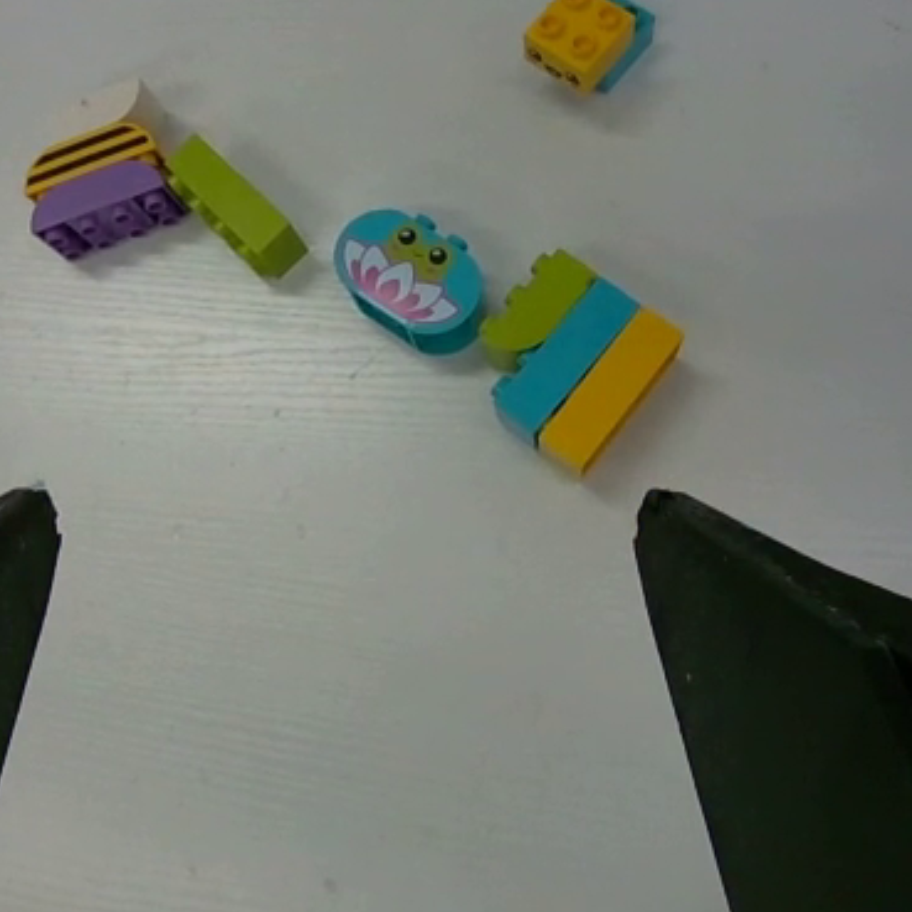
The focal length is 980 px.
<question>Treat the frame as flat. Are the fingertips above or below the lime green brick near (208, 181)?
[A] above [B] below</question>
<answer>B</answer>
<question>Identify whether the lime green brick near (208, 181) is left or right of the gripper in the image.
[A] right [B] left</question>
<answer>B</answer>
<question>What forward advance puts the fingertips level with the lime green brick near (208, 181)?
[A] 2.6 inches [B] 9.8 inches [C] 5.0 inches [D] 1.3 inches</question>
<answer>B</answer>
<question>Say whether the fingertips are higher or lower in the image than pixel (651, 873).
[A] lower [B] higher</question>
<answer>B</answer>
